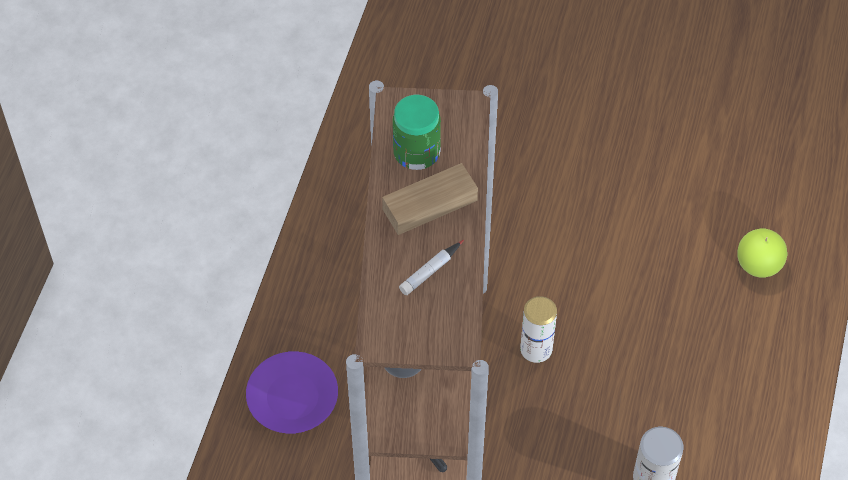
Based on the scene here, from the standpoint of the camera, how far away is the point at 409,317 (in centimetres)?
238.7

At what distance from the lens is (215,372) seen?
393.6 cm

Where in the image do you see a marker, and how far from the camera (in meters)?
(428, 269), 2.408 meters

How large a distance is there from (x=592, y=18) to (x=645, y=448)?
0.951 m

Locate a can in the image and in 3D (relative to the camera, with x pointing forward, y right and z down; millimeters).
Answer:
(538, 329), at (2879, 183, 143)

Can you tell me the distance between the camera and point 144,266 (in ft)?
13.388

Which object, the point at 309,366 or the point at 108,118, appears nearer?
the point at 309,366

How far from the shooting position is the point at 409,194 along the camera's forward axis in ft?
8.047

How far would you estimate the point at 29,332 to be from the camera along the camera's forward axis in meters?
3.990

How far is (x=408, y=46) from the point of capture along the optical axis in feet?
10.928

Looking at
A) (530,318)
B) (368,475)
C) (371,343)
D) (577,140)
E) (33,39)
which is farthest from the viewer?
(33,39)

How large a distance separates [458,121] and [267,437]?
66.9 centimetres

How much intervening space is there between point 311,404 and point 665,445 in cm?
58.0

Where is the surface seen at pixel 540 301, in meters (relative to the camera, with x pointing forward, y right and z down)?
(2.885, 0.186, 0.098)

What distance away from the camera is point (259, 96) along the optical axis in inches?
170.71

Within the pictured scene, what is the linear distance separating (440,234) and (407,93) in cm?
24.4

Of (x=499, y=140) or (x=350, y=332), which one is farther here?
(x=499, y=140)

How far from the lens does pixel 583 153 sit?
3.202 metres

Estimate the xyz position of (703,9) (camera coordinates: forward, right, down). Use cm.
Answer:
(337.7, 52.3, -43.2)
